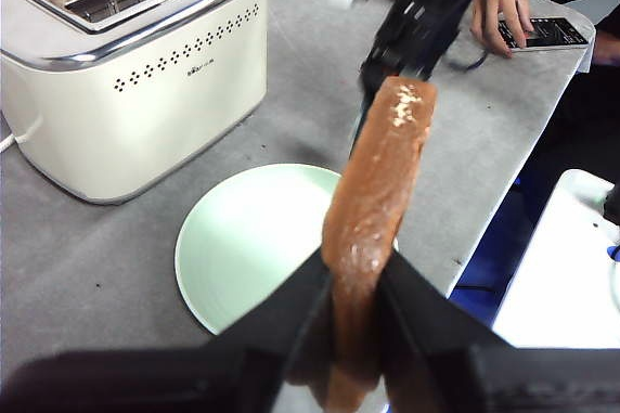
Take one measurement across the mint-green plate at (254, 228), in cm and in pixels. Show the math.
Physical span ≈ 18.1 cm
Edge pixels: (183, 296), (317, 167)
Span in pixels = √((317 − 183)² + (296 − 167)²) = 186 px
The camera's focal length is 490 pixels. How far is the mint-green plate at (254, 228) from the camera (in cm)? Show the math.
Distance = focal length × physical span ÷ span in pixels = 490 × 18.1 ÷ 186 = 47.7 cm
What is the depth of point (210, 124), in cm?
51.3
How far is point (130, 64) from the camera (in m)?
0.382
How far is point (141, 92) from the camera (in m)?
0.406
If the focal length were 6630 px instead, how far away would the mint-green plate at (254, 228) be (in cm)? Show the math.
Distance = focal length × physical span ÷ span in pixels = 6630 × 18.1 ÷ 186 = 645.2 cm
